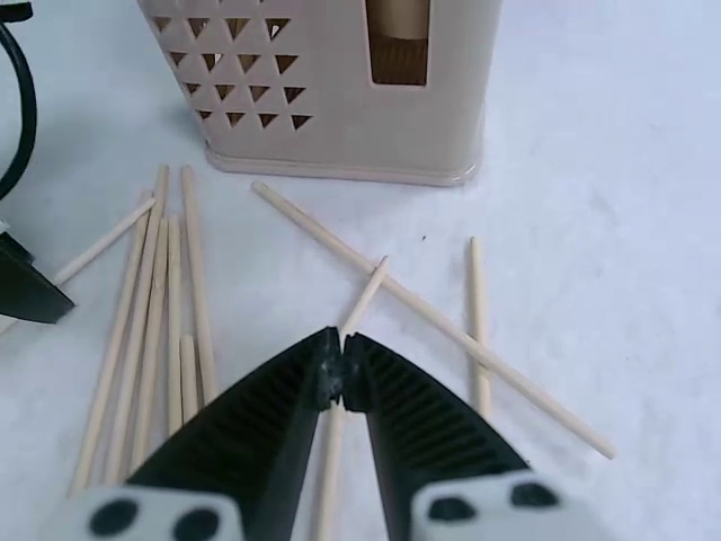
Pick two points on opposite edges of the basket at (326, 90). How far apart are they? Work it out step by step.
Physical size ~ 13.5 cm
Edge pixels: (184, 93), (486, 93)
Size in pixels = 486 - 184 = 302 px
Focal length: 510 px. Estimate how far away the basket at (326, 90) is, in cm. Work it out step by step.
Distance = focal length * physical size / size in pixels = 510 * 13.5 / 302 = 22.8 cm
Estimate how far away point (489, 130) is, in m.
0.272
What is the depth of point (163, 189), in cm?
27.5
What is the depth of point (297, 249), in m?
0.246
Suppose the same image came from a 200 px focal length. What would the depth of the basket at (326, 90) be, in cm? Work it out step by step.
Distance = focal length * physical size / size in pixels = 200 * 13.5 / 302 = 8.9 cm
